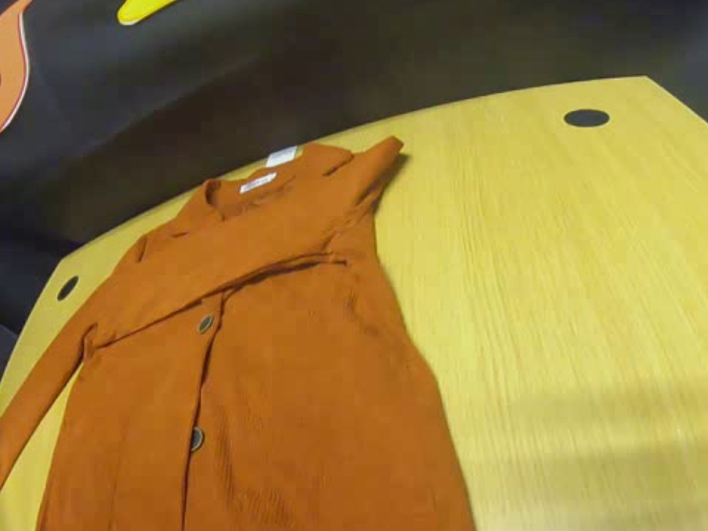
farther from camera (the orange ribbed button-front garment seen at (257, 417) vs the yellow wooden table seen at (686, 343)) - the orange ribbed button-front garment
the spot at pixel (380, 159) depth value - 0.526m
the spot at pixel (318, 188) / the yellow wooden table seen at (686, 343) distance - 0.420m
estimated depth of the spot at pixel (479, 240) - 0.403m
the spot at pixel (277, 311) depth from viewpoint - 0.408m
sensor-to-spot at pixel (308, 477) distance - 0.274m
